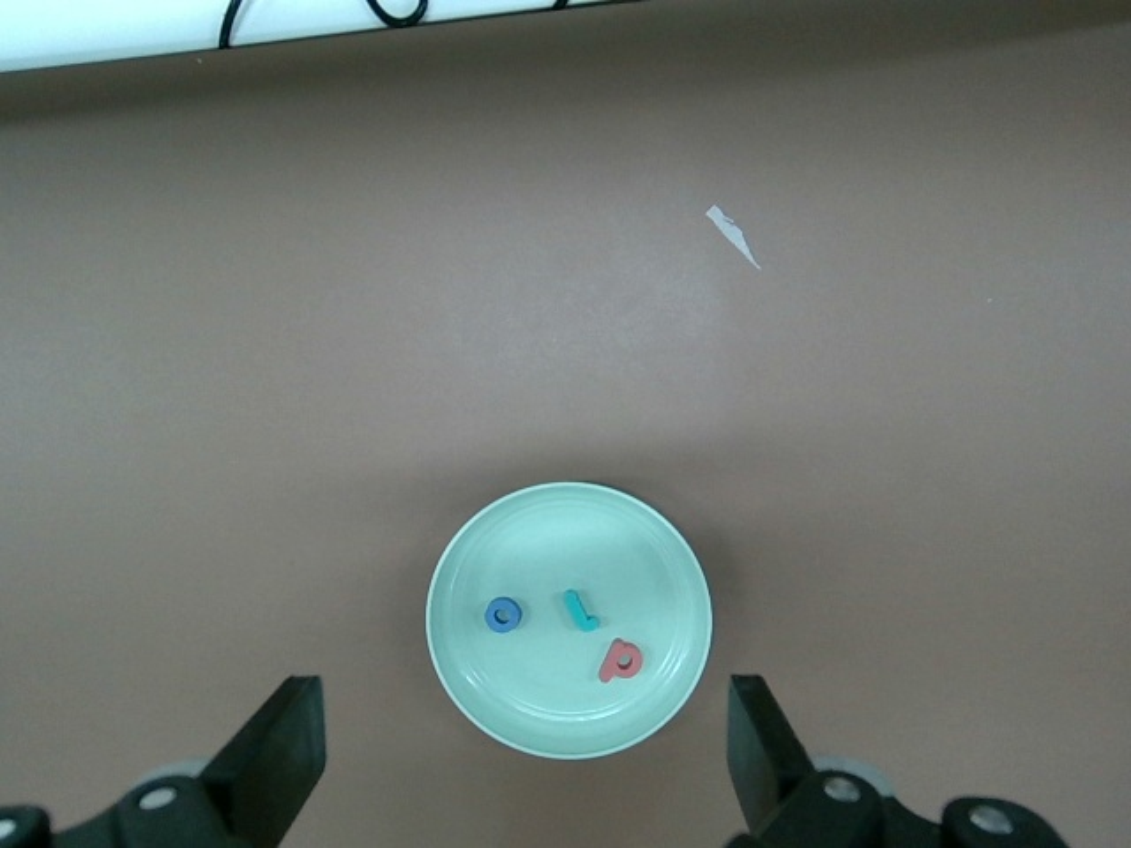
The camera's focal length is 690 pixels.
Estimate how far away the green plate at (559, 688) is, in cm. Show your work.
Physical size: about 19.8 cm
Opposite edges: (426, 620), (711, 620)
Apparent size = 711 - 426 = 285 px
Depth = focal length * physical size / apparent size = 690 * 19.8 / 285 = 47.9 cm
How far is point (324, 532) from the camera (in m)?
0.499
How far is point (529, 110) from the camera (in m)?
0.470
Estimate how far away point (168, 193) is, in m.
0.483
